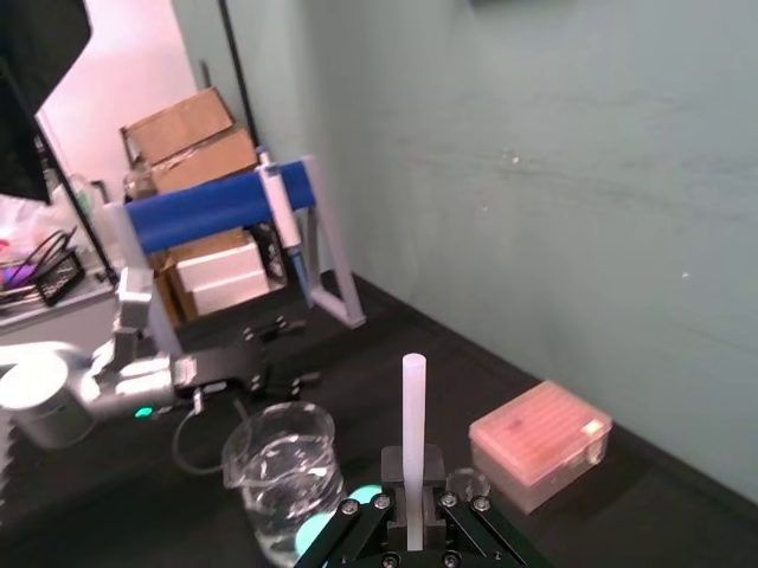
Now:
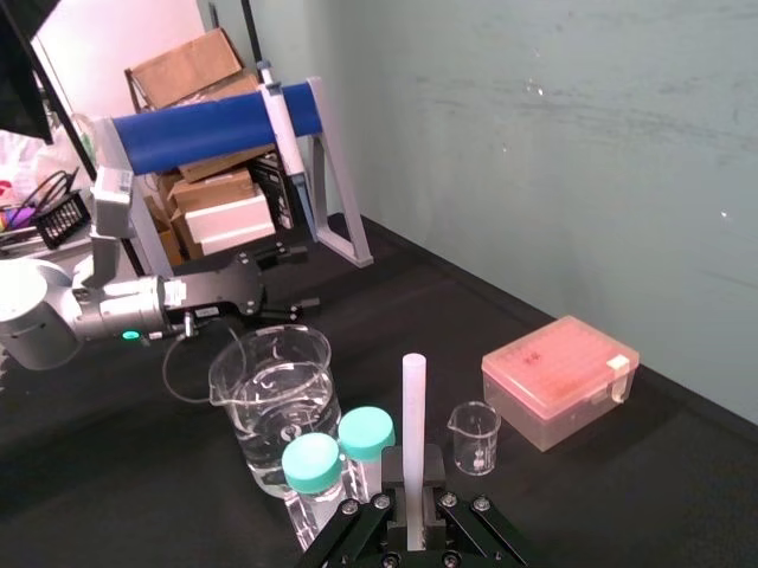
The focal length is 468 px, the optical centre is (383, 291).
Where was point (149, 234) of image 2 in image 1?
[157, 310]
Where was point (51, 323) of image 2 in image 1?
[70, 405]
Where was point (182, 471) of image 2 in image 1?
[192, 542]
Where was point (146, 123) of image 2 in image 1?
[154, 207]
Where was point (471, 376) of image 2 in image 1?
[461, 439]
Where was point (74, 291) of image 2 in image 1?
[94, 376]
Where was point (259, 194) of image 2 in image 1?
[250, 242]
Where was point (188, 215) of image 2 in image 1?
[181, 265]
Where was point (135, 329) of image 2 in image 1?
[148, 406]
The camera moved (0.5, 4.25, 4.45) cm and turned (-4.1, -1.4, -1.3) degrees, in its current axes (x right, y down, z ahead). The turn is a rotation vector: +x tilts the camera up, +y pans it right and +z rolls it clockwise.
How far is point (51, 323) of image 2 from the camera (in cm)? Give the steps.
Match in image 1: (70, 405)
Lens distortion: small
Without the rotation = (70, 405) rotated by (4.1, 1.4, 1.3) degrees = (88, 362)
Disparity in y = 362 - 323 = 39 px
Pixels from centre = 362 - 291 = 71 px
Depth = (focal length × move down - pixels from centre × move ahead) / disparity = (468 × 4.25 - 71 × 4.45) / 39 = (1989 - 315.95) / 39 = 1673.05 / 39 = 42.9 cm
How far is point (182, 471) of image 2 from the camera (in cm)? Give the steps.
Match in image 1: (192, 542)
Lens distortion: small
Without the rotation = (192, 542) rotated by (4.1, 1.4, 1.3) degrees = (206, 494)
Disparity in x = 206 - 182 = 24 px
Pixels from centre = 206 - 383 = -177 px
Depth = (focal length × move right - pixels from centre × move ahead) / disparity = (468 × 0.5 - (-177) × 4.45) / 24 = (234 - (-787.65)) / 24 = 1021.65 / 24 = 42.6 cm
